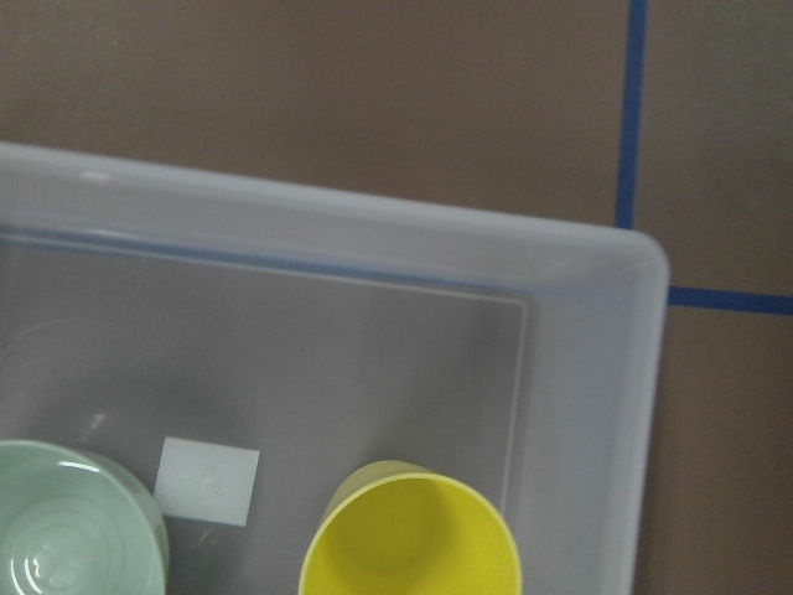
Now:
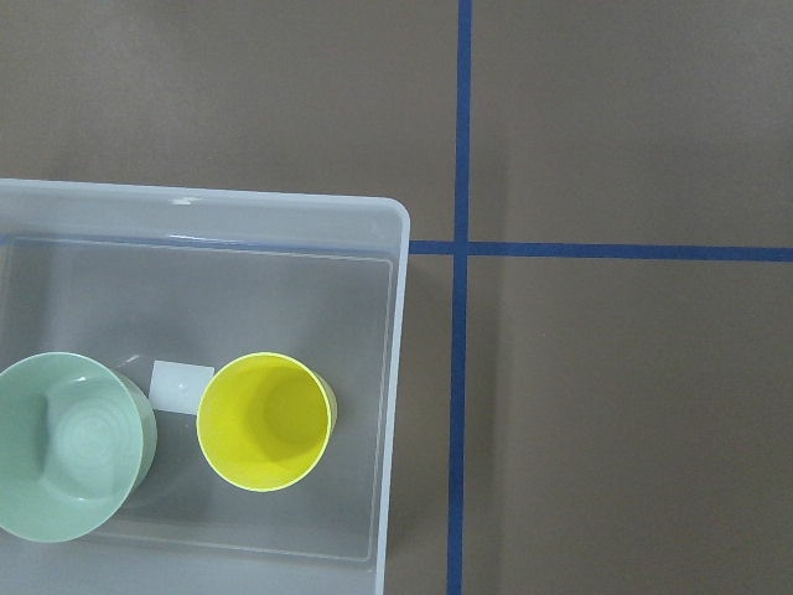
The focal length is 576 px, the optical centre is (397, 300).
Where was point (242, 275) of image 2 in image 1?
[306, 313]
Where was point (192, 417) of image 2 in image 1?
[225, 526]
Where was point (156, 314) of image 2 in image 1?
[170, 366]
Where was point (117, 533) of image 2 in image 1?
out of view
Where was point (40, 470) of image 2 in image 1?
out of view
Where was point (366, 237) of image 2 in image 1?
[518, 275]
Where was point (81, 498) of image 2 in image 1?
out of view
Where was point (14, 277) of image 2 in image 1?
out of view
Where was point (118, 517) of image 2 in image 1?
out of view
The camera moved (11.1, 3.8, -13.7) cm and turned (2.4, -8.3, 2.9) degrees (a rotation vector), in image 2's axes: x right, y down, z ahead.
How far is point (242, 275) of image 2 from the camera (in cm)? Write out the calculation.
In image 1: (306, 313)
Lens distortion: small
Without the rotation = (306, 313) rotated by (-2.4, 8.3, -2.9) degrees = (391, 339)
Shift in x = 391 − 242 = 149 px
Pixels from centre = 391 − 397 = -6 px
Depth = (focal length × move right − pixels from centre × move ahead) ÷ shift = (576 × 11.1 − (-6) × (-13.7)) ÷ 149 = (6393.6 − 82.2) ÷ 149 = 6311.4 ÷ 149 = 42.4 cm
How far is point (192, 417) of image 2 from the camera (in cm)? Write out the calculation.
In image 1: (225, 526)
Lens distortion: small
Without the rotation = (225, 526) rotated by (-2.4, 8.3, -2.9) degrees = (322, 553)
Shift in y = 553 − 417 = 136 px
Pixels from centre = 553 − 300 = 253 px
Depth = (focal length × move down − pixels from centre × move ahead) ÷ shift = (576 × 3.8 − 253 × (-13.7)) ÷ 136 = (2188.8 − (-3466.1)) ÷ 136 = 5654.9 ÷ 136 = 41.6 cm
